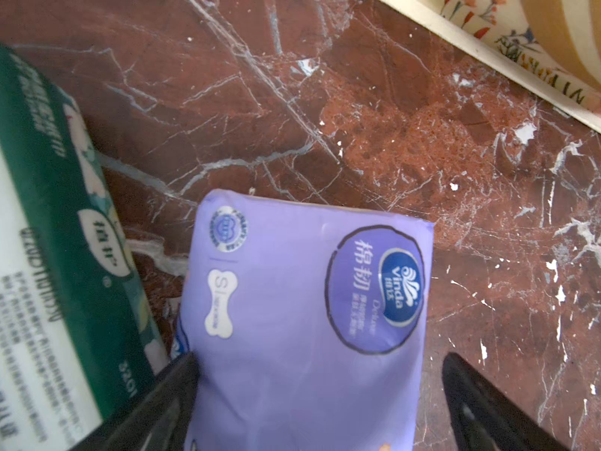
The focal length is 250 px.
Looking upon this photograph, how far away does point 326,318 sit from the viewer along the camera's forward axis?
89mm

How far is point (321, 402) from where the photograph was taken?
0.089m

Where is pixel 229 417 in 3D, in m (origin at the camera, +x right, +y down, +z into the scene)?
(-0.024, 0.061, 0.088)

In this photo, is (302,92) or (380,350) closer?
(380,350)

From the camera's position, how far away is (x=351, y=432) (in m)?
0.090

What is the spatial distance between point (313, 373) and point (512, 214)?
0.187 meters

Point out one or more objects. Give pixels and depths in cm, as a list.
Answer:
- dark green tissue pack [41, 218]: 8.6 cm
- lilac tissue pack [306, 296]: 8.9 cm

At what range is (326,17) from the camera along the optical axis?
0.511ft

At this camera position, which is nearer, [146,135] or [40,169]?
[40,169]

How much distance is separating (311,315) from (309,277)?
0.48 inches

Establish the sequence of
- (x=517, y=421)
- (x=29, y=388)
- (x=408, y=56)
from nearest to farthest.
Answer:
(x=517, y=421) < (x=29, y=388) < (x=408, y=56)

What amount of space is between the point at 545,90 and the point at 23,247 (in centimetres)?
30.7

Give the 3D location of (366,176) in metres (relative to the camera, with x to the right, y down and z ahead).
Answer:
(0.043, -0.030, 0.159)

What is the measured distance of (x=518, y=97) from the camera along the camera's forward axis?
7.04 inches

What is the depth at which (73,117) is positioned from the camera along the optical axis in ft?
0.384

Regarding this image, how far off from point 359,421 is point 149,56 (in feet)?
0.616

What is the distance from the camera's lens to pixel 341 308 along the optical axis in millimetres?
89

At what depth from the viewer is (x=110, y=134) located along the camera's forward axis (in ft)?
0.451
